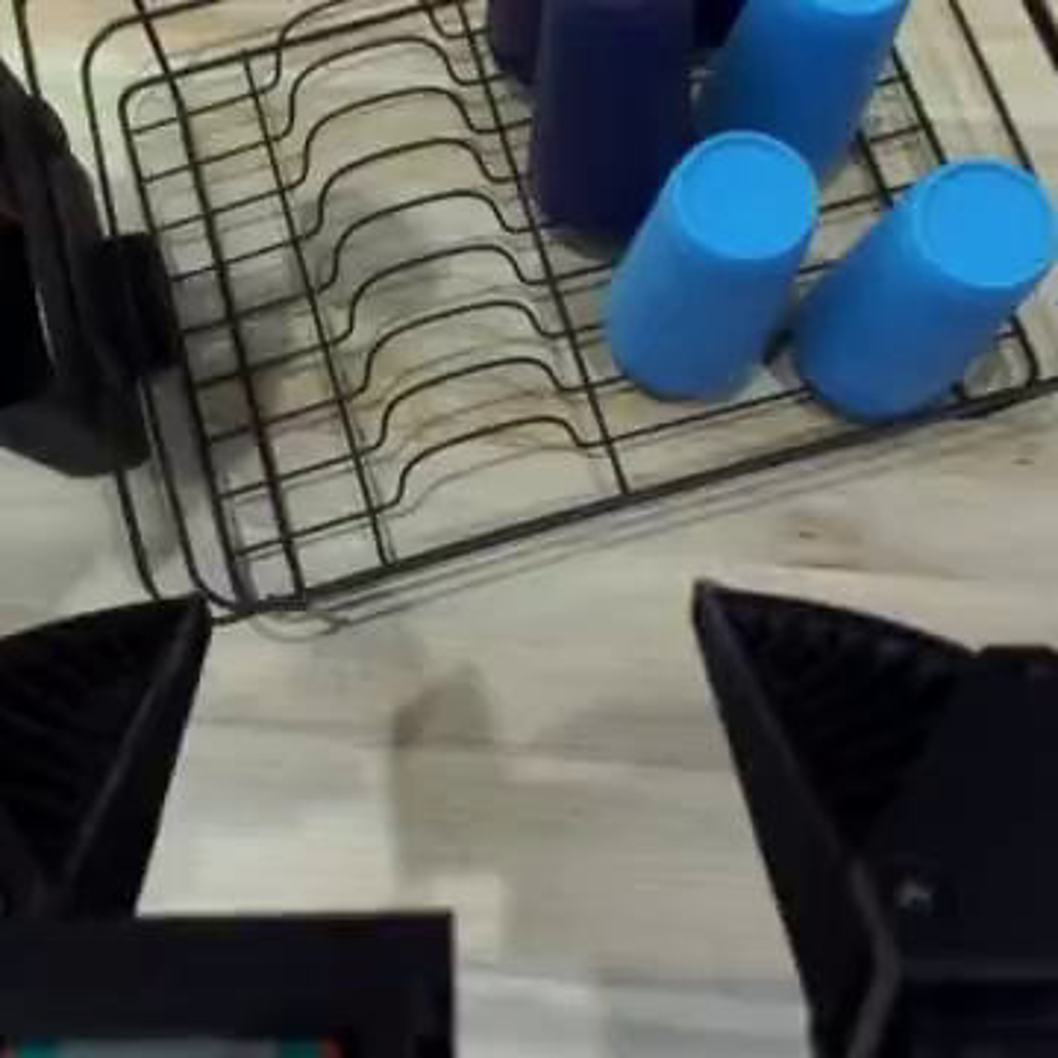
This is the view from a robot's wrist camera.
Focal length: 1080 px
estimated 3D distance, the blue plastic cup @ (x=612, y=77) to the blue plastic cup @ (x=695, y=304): 9.5 cm
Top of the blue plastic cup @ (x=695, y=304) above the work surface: 12.6 cm
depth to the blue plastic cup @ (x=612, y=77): 41.5 cm
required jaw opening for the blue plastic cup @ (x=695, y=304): 6.1 cm
